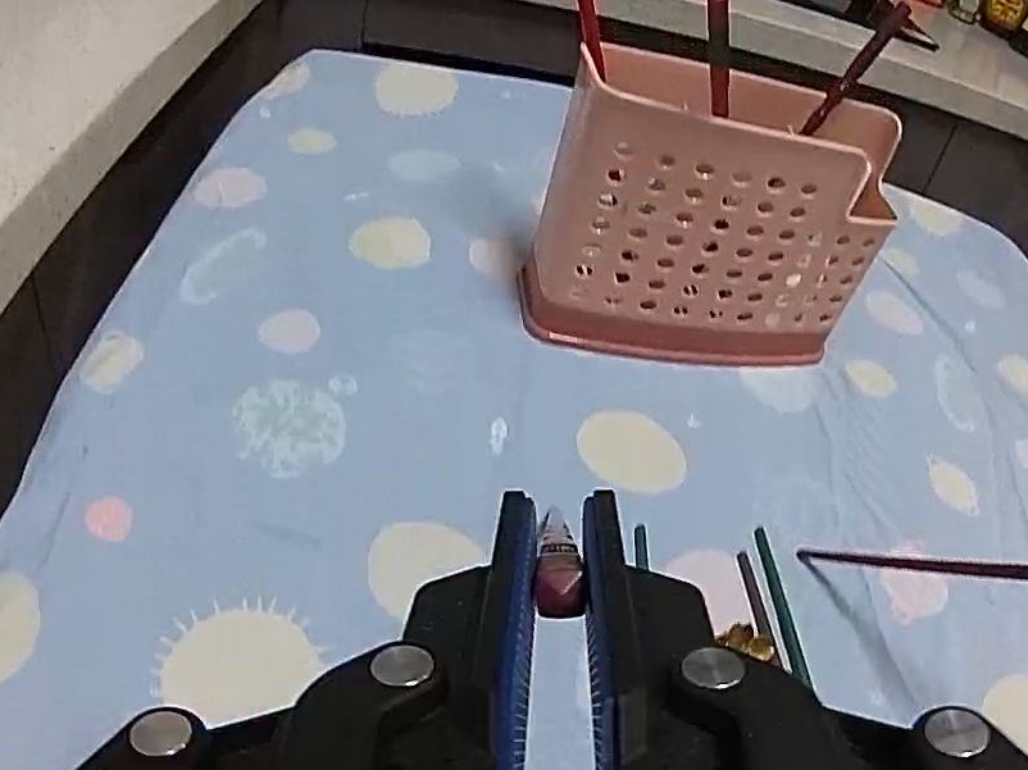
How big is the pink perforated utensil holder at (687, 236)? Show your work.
True size ~ 15.8 cm
Edges: (681, 360), (749, 76)
Size in pixels = sqrt((749 - 681)**2 + (360 - 76)**2) = 292 px
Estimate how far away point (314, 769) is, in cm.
6.2
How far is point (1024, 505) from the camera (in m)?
0.401
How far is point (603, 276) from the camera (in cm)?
39.6
